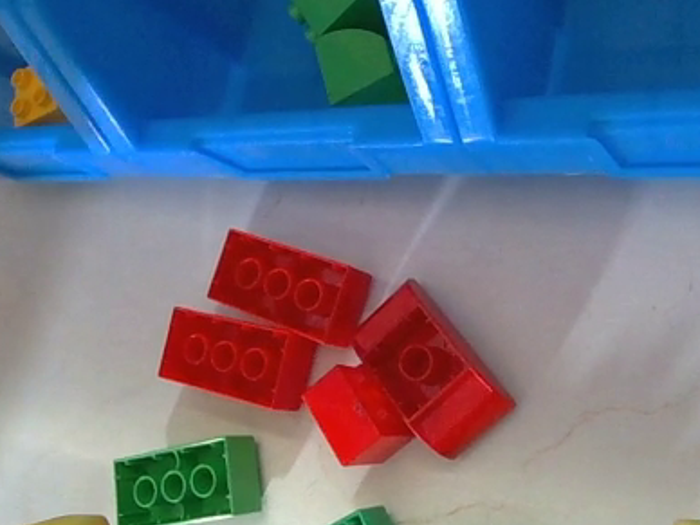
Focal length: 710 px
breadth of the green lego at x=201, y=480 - 0.03 metres
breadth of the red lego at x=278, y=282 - 0.03 metres
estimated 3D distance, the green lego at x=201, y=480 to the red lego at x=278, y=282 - 0.09 metres
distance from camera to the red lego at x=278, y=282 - 0.29 metres
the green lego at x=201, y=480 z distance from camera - 0.29 metres
